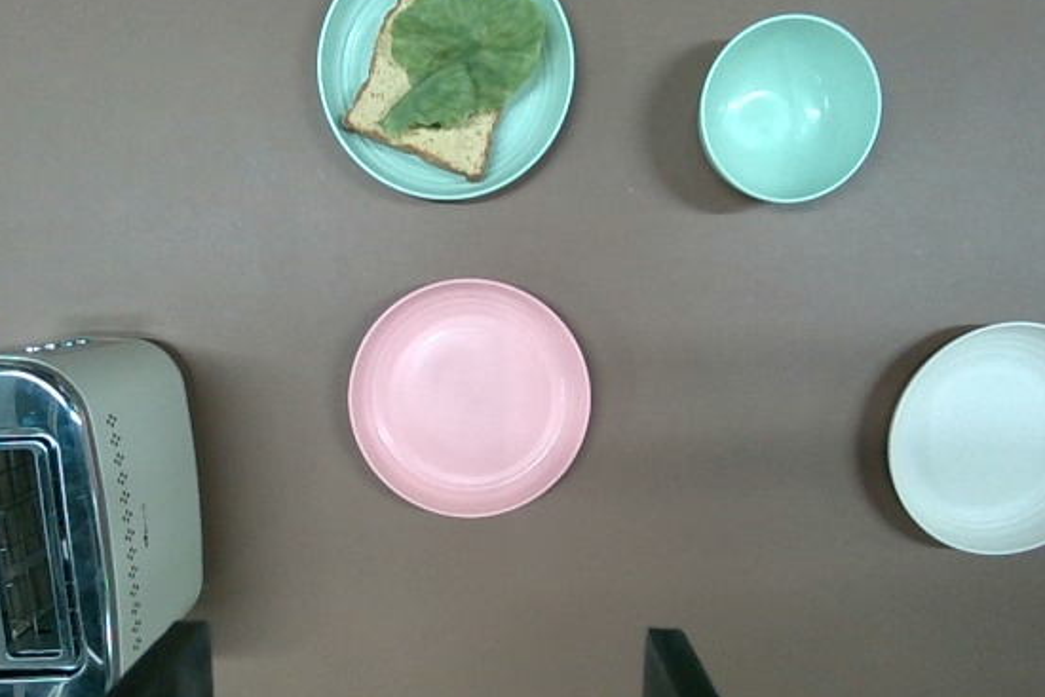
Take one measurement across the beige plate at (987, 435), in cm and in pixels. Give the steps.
Actual size ≈ 19.0 cm
Opposite edges: (982, 327), (982, 553)
Apparent size = 553 - 327 = 226 px
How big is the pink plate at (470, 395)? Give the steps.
Actual size ≈ 20.3 cm
Opposite edges: (348, 398), (591, 398)
Apparent size = 591 - 348 = 243 px
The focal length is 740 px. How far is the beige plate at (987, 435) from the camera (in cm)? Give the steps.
Distance = focal length × actual size / apparent size = 740 × 19.0 / 226 = 62.2 cm
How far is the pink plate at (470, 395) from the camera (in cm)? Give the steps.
Distance = focal length × actual size / apparent size = 740 × 20.3 / 243 = 61.8 cm
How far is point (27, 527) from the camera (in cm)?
47.7
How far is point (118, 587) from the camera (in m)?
0.481
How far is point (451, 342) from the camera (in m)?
0.620
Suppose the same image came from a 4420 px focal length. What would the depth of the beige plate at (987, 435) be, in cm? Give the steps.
Distance = focal length × actual size / apparent size = 4420 × 19.0 / 226 = 371.6 cm
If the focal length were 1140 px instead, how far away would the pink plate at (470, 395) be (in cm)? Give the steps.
Distance = focal length × actual size / apparent size = 1140 × 20.3 / 243 = 95.2 cm
